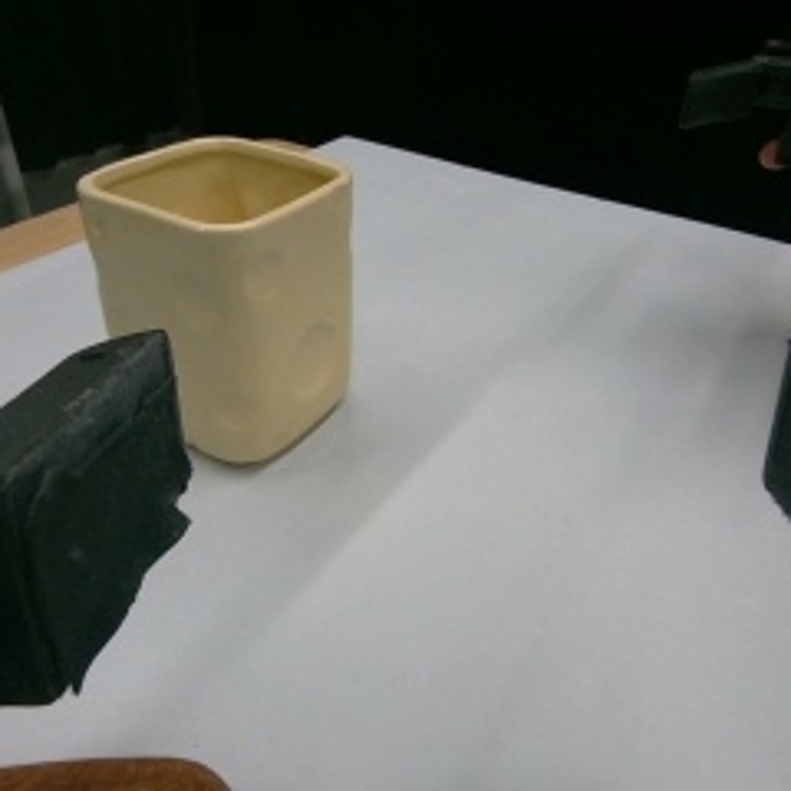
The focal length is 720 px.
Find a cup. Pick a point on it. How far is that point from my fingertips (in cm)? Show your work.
Where the fingertips would meet: at (460, 364), depth ≈ 10.8 cm
Cup: at (255, 245), depth ≈ 24.2 cm
Forward = object depth − fingertip depth = 24.2 − 10.8 = 13.4 cm
Right of the fingertips ≈ -6.3 cm
Down from the fingertips ≈ -4.6 cm
Distance = √(forward² + right² + down²) = √(13.4² + (-6.3)² + (-4.6)²) = 15.5 cm
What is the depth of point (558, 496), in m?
0.303
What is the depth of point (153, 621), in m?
0.241
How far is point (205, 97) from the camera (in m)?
1.517
